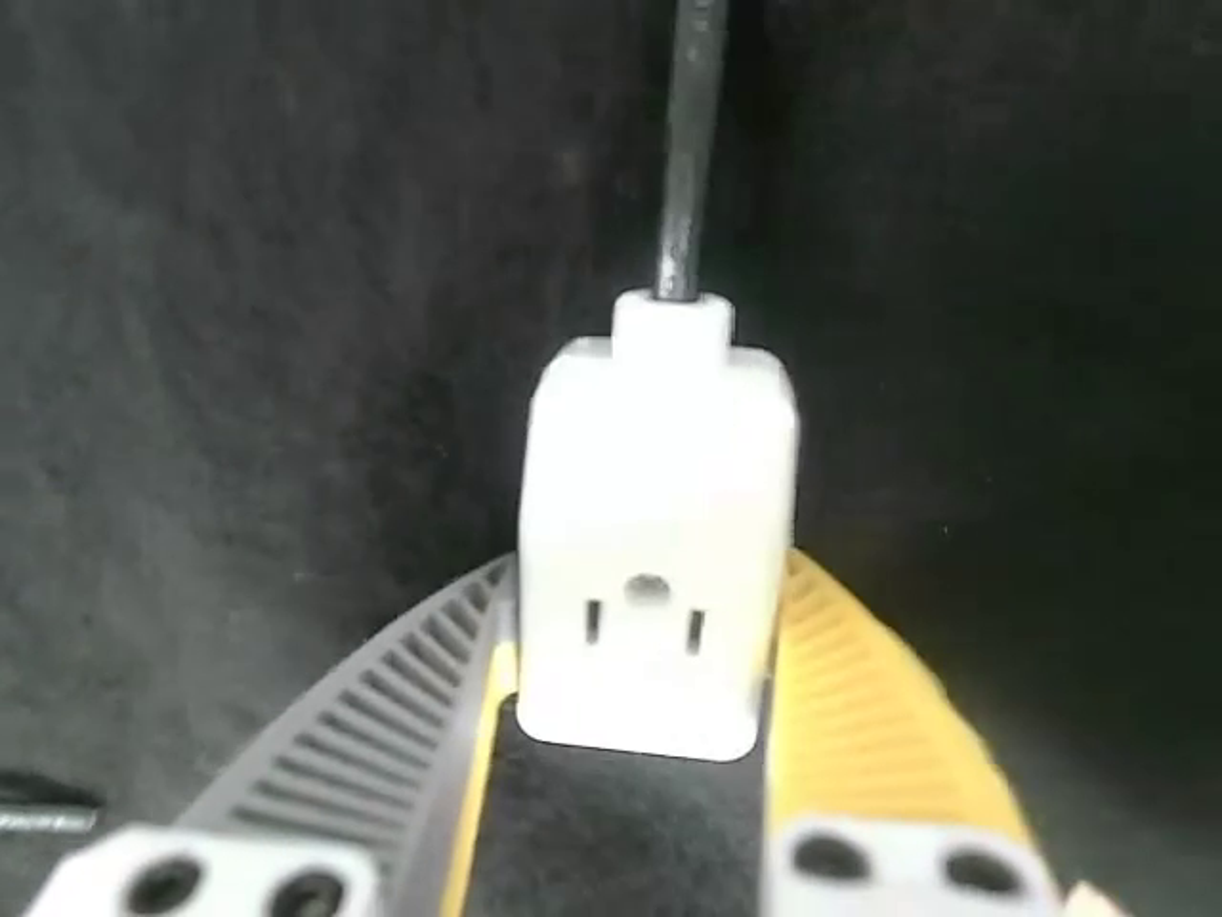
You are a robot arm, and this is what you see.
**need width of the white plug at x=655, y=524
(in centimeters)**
~3.3 centimeters

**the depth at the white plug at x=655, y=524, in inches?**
~4.1 inches

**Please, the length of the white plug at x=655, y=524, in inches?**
~2.3 inches

